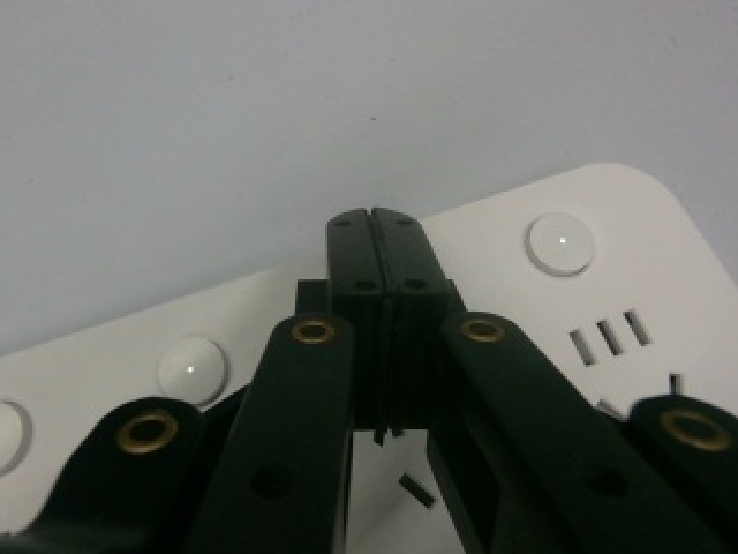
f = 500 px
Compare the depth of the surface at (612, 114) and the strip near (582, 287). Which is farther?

surface at (612, 114)

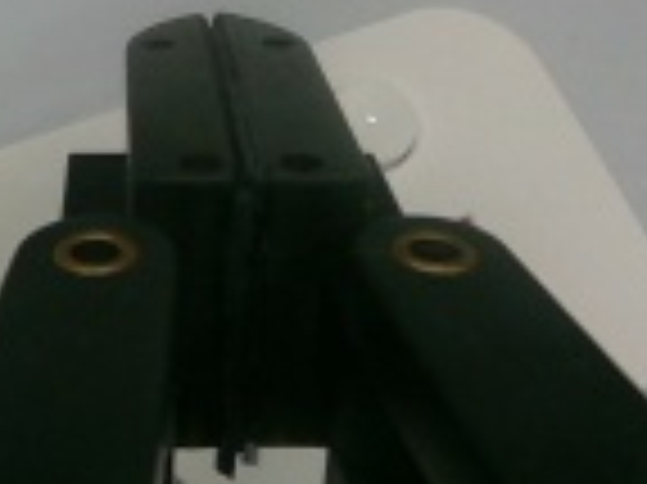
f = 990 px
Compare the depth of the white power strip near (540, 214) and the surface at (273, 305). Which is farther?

white power strip near (540, 214)

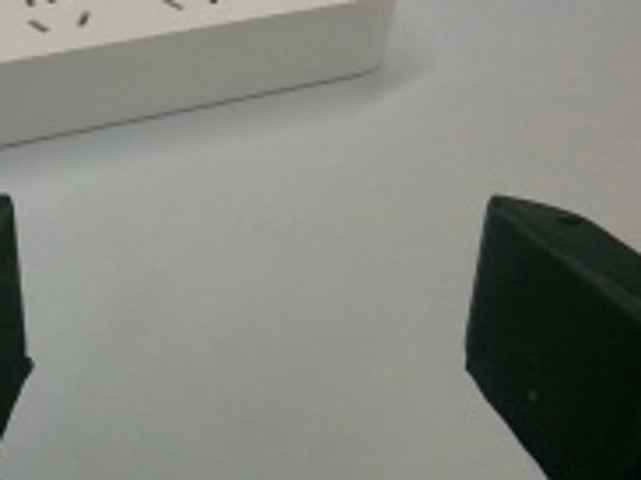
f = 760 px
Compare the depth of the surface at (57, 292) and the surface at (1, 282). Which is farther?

surface at (57, 292)

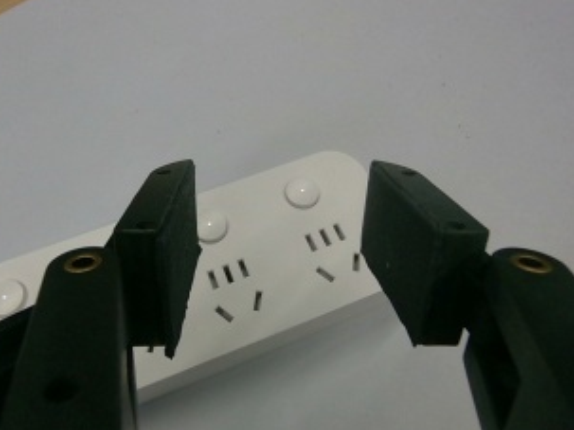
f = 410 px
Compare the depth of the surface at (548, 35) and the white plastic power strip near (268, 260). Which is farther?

surface at (548, 35)

